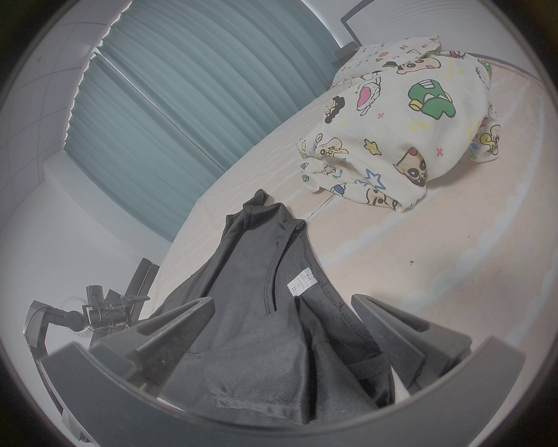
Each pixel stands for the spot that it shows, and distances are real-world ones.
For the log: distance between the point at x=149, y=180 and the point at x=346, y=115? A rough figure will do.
Close to 225 cm.
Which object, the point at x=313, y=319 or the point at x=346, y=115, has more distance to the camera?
It's the point at x=346, y=115.
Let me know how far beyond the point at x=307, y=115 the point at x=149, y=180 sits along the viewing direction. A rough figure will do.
The point at x=149, y=180 is 87 cm farther back.
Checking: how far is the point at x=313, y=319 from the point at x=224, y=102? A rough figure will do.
Looks like 166 cm.
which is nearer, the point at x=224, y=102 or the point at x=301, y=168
The point at x=301, y=168, by the look of it.
